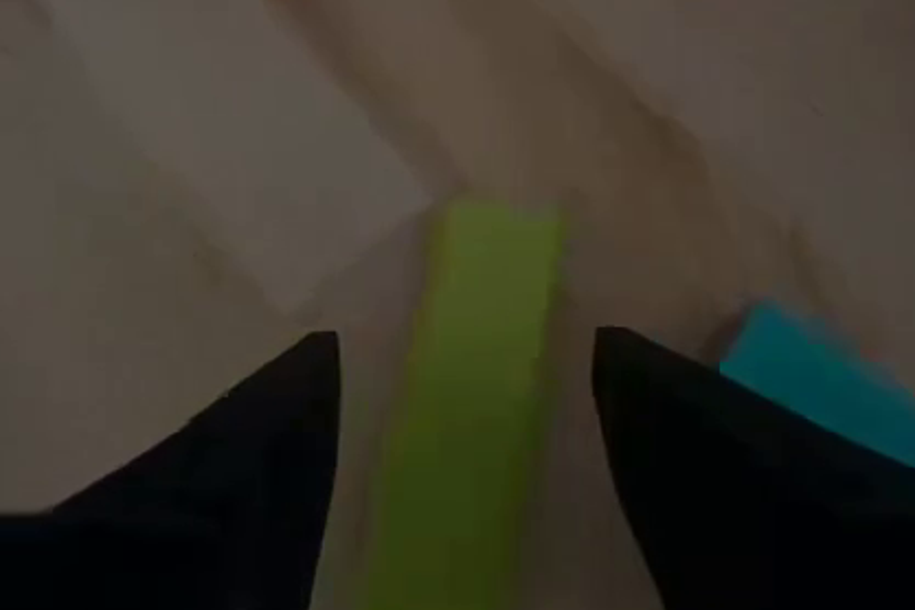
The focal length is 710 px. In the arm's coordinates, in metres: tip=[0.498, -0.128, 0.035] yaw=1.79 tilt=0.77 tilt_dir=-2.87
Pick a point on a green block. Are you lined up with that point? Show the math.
Green block: pixel (455, 481)
Going straight down, the gripper lands at: (472, 388)
Error right in the image ≈ -0.003 m
Error up in the image ≈ -0.016 m
Image right, in the arm's axes = (cos(yaw), sin(yaw)) = (cos(1.79), sin(1.79)) = (-0.217, 0.976)
Image up, in the arm's axes = (-sin(yaw), cos(yaw)) = (-0.976, -0.217)
Move = error right * image right + error up * image up = -0.003 * (-0.217, 0.976) + (-0.016) * (-0.976, -0.217) = (0.016, 0.001) m
Target = tip + move = (0.498, -0.128) + (0.016, 0.001) = (0.514, -0.127) m
Length of the move = sqrt(0.016^2 + 0.001^2) = 0.016 m
Lined up (within 0.02 m)? 0.016 < 0.02, so yes
